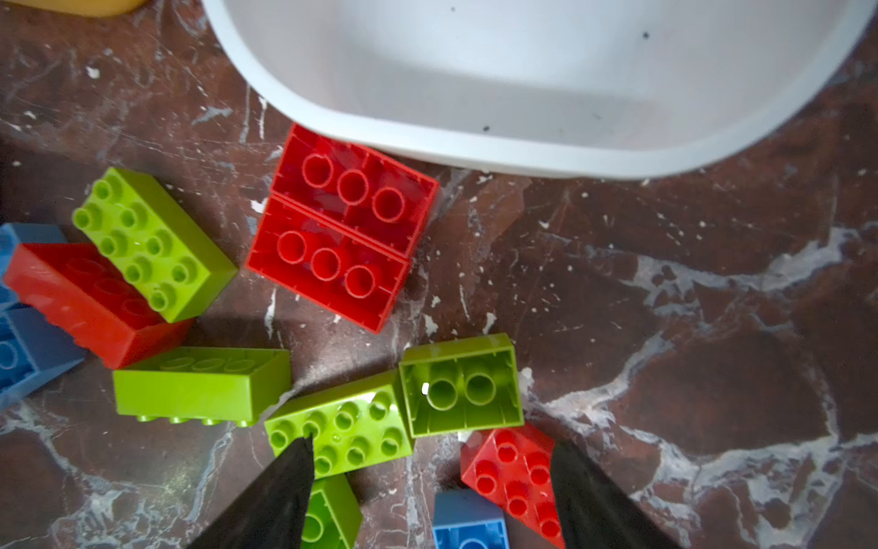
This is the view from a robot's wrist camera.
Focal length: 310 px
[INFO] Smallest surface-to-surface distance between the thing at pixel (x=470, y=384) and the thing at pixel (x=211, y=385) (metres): 0.06 m
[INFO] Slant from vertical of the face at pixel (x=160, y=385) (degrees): 89 degrees
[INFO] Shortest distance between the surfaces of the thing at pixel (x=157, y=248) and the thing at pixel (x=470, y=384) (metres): 0.09 m
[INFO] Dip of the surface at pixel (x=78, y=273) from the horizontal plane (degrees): 87 degrees
